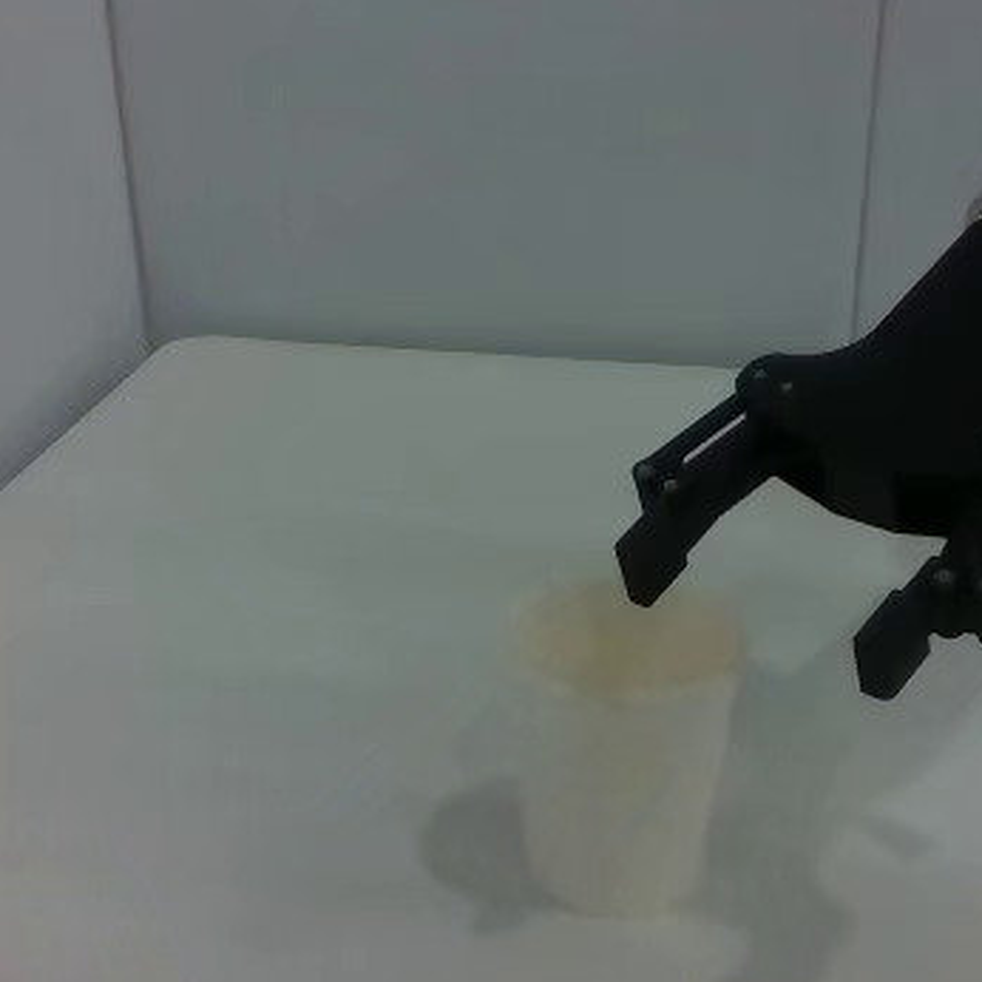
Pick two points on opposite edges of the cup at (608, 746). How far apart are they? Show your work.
Actual size ≈ 5.8 cm
Edges: (526, 746), (727, 746)
Size in the image = 727 − 526 = 201 px
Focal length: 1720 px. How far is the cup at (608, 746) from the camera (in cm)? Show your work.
Depth = focal length × actual size ÷ size in the image = 1720 × 5.8 ÷ 201 = 49.6 cm
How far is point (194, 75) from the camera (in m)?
0.903
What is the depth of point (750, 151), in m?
0.866
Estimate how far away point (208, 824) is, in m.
0.552
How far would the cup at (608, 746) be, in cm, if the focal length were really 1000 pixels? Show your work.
Depth = focal length × actual size ÷ size in the image = 1000 × 5.8 ÷ 201 = 28.9 cm
